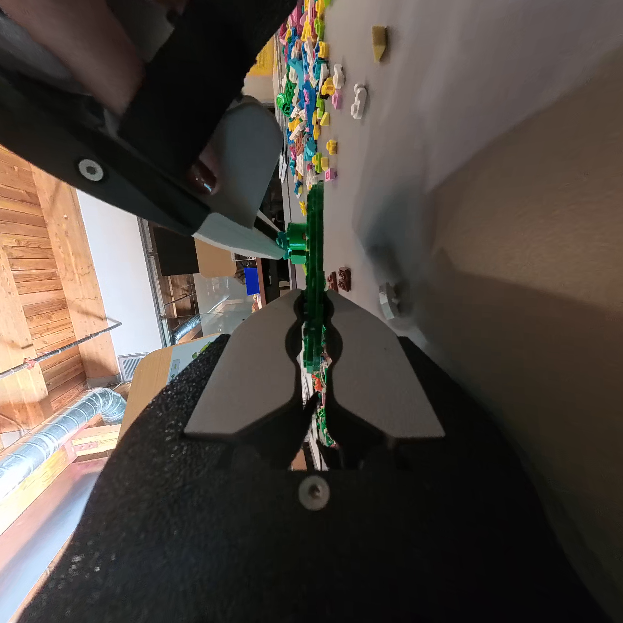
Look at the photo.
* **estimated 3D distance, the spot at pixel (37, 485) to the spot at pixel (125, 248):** 106.4 in
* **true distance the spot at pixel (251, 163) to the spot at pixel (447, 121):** 2.9 in
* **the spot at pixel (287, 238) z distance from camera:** 6.1 in
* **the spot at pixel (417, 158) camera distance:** 3.8 in
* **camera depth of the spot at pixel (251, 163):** 4.4 in
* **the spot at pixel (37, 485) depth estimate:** 87.3 in
